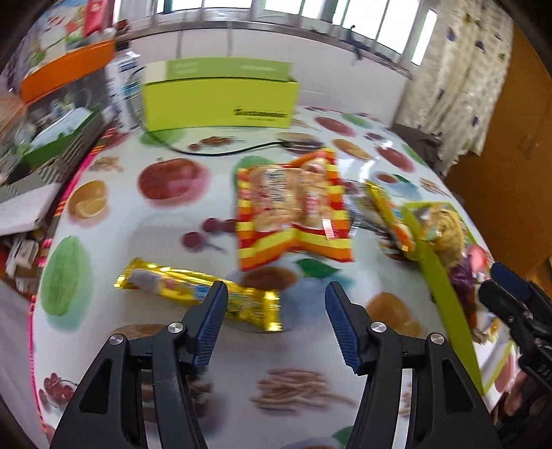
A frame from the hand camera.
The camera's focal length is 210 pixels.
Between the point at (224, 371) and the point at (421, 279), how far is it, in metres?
Around 0.228 m
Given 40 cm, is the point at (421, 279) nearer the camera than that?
Yes
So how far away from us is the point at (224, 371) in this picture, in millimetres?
Around 125 mm
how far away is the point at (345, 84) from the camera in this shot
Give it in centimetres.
Around 54.8 cm
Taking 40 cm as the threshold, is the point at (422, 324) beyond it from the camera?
No
